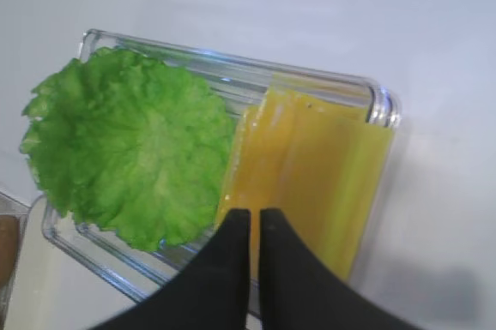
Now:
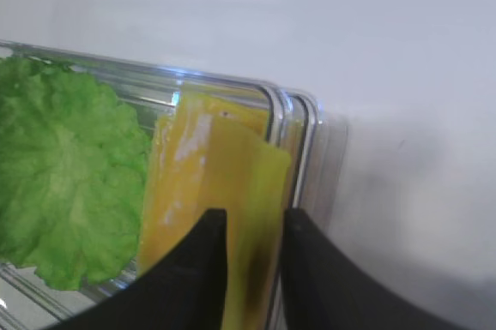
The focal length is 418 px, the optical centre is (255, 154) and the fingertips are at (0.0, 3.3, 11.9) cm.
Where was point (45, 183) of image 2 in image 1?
[133, 159]
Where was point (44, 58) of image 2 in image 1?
[143, 51]
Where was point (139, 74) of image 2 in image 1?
[228, 69]
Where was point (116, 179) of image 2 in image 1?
[199, 158]
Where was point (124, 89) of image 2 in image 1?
[212, 83]
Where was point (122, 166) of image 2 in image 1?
[205, 147]
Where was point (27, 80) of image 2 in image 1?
[129, 69]
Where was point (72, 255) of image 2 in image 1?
[153, 221]
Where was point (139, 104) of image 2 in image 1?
[224, 96]
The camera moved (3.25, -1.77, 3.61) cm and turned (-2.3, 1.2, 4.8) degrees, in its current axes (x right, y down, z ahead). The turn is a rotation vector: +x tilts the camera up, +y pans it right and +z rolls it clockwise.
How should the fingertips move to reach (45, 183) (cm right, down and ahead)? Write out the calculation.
In image 1: (133, 159)
Lens distortion: small
With the camera's turn undone = (133, 159) rotated by (2.3, -1.2, -4.8) degrees = (124, 153)
Shift in x = 124 - 45 = 79 px
Pixels from centre = 124 - 255 = -131 px
Depth = (focal length * move right - pixels from centre * move ahead) / shift = (418 * 3.25 - (-131) * 3.61) / 79 = (1358.5 - (-472.91)) / 79 = 1831.41 / 79 = 23.2 cm
Right of the camera = (x - centre x) * depth / focal length = (45 - 255) * 23.2 / 418 = -11.7 cm
Down from the camera = (y - centre y) * depth / focal length = (183 - 154) * 23.2 / 418 = 1.6 cm
Offset = (right, down, depth) - fingertips = (-11.7, 1.6, 23.2) - (0.0, 3.3, 11.9) = (-11.7, -1.7, 11.3) cm
Would the fingertips close on that exact spot? no
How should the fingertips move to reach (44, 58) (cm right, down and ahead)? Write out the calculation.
In image 1: (143, 51)
Lens distortion: small
With the camera's turn undone = (143, 51) rotated by (2.3, -1.2, -4.8) degrees = (123, 43)
Shift in x = 123 - 44 = 79 px
Pixels from centre = 123 - 255 = -132 px
Depth = (focal length * move right - pixels from centre * move ahead) / shift = (418 * 3.25 - (-132) * 3.61) / 79 = (1358.5 - (-476.52)) / 79 = 1835.02 / 79 = 23.2 cm
Right of the camera = (x - centre x) * depth / focal length = (44 - 255) * 23.2 / 418 = -11.7 cm
Down from the camera = (y - centre y) * depth / focal length = (58 - 154) * 23.2 / 418 = -5.3 cm
Offset = (right, down, depth) - fingertips = (-11.7, -5.3, 23.2) - (0.0, 3.3, 11.9) = (-11.7, -8.6, 11.3) cm
Would the fingertips close on that exact spot? no
